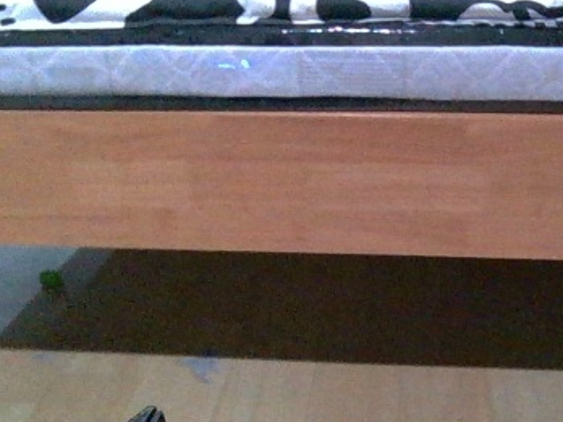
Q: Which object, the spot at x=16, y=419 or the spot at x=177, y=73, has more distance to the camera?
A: the spot at x=16, y=419
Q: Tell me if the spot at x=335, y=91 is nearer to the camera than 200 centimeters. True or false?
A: true
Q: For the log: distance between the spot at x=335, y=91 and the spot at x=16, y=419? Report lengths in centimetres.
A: 62.8 centimeters
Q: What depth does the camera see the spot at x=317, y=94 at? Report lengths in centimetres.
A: 72.7 centimeters
